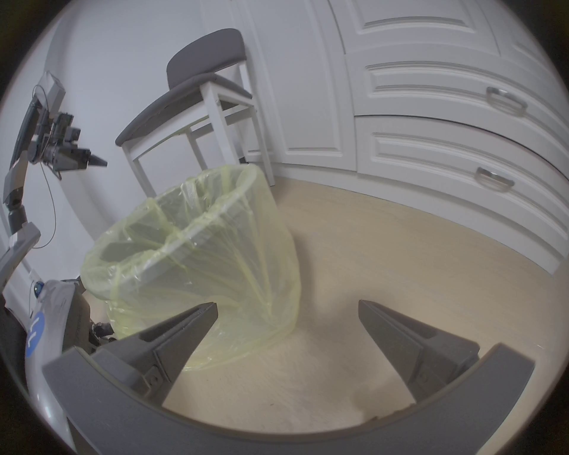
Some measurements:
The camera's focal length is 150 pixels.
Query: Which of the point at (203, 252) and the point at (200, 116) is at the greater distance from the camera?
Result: point at (200, 116)
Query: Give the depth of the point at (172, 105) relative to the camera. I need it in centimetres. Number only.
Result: 24.0
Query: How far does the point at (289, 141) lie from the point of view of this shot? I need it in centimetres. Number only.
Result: 62.4
